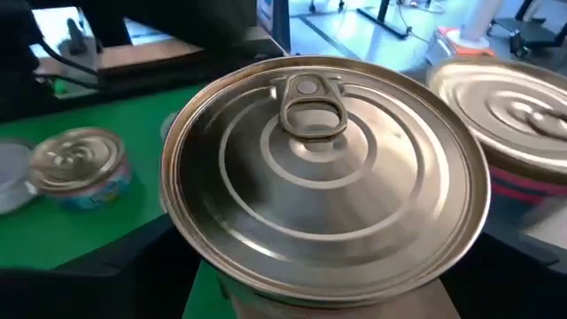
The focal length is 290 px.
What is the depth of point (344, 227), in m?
0.072
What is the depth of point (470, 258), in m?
0.077
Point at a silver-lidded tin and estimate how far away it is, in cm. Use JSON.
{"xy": [81, 173], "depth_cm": 27.6}
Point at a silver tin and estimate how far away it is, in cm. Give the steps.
Location: (325, 191)
Edge pixels: (161, 181), (487, 181)
Size in the image = 487 - 161 = 326 px
Real size: about 8.8 cm
Depth = focal length * real size / size in the image = 290 * 8.8 / 326 = 7.8 cm
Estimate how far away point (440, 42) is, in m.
2.268
